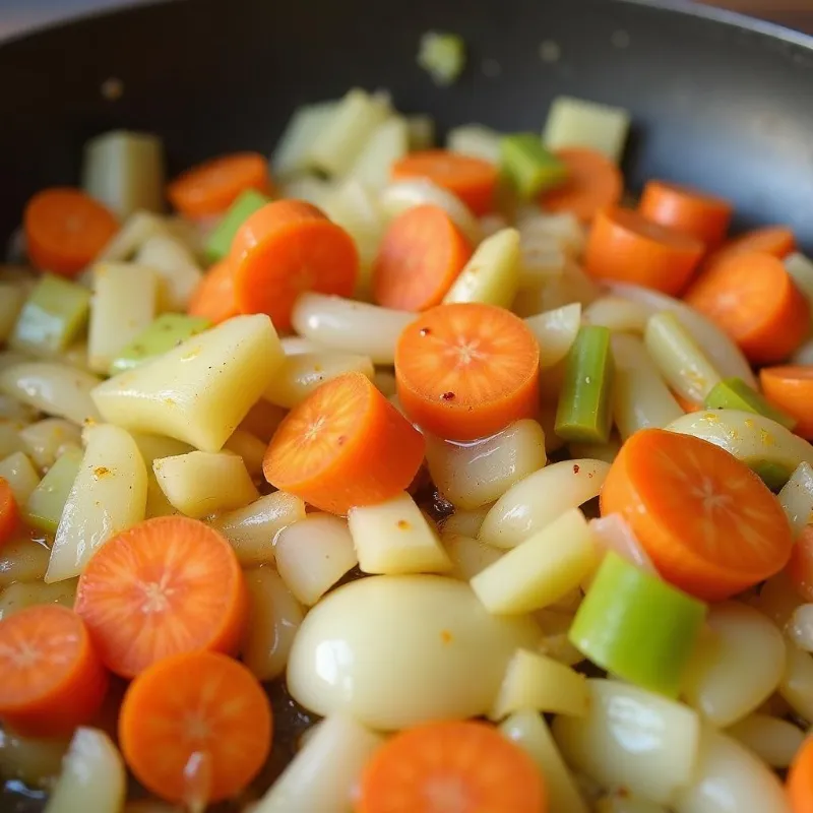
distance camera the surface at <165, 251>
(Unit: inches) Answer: 10.1 inches.
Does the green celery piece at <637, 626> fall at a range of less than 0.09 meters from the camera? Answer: Nope.
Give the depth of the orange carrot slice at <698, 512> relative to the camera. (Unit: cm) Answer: 18.6 centimeters.
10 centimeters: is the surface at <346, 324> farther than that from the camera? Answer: Yep.
